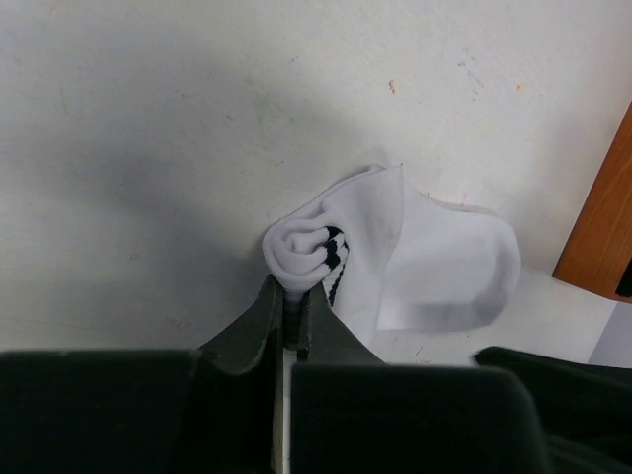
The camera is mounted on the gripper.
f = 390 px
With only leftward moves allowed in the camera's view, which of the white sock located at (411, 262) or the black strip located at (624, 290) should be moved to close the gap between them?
the black strip
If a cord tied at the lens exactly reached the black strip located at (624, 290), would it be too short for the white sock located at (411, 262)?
no
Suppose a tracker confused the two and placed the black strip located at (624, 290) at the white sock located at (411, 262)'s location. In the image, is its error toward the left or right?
left
